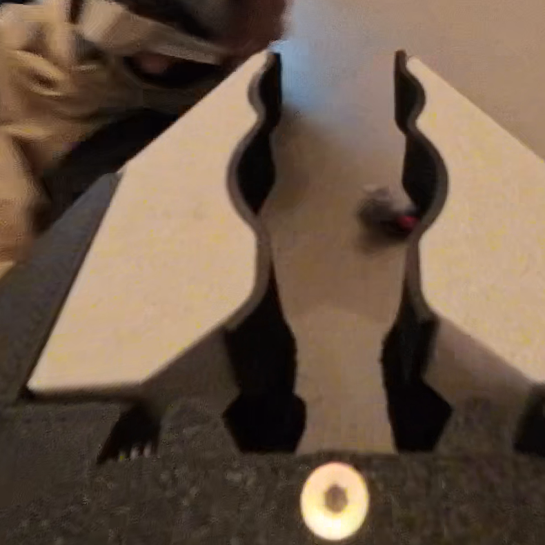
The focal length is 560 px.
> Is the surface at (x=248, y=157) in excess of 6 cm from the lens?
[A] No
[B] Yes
[B]
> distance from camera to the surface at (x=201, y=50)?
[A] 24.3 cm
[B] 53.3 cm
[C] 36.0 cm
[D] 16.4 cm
[A]
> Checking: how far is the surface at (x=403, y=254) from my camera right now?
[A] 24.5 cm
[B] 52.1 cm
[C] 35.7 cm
[A]
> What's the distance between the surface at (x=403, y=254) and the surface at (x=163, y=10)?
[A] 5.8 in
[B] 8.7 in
[A]
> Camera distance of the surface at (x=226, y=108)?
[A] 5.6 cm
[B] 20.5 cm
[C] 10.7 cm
[C]
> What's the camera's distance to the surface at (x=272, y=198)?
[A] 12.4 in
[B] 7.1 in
[A]
